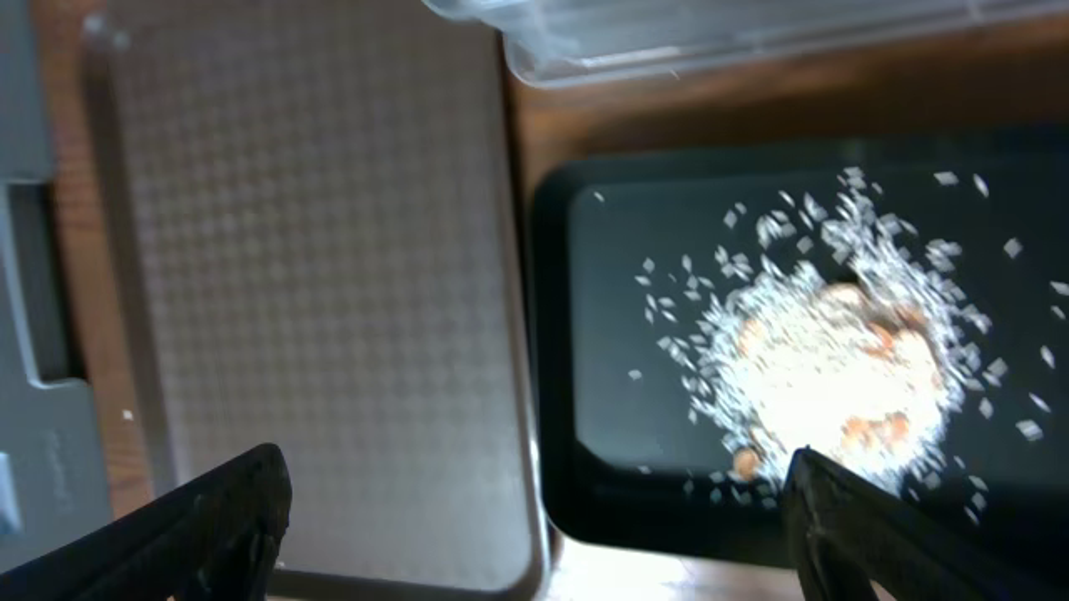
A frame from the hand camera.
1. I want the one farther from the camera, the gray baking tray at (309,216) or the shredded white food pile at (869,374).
The gray baking tray
